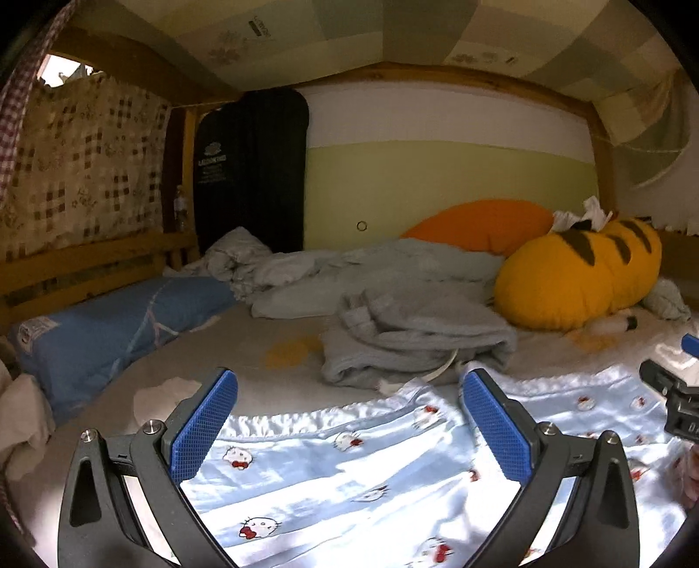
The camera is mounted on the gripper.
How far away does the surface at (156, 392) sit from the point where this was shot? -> It's about 30.1 cm away.
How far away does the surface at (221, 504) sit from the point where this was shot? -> It's about 14.8 cm away.
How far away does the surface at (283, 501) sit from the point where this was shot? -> It's about 16.4 cm away.
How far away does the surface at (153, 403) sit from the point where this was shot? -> It's about 27.4 cm away.
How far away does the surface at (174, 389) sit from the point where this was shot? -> It's about 31.5 cm away.
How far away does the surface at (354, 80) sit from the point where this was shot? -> It's about 86.5 cm away.
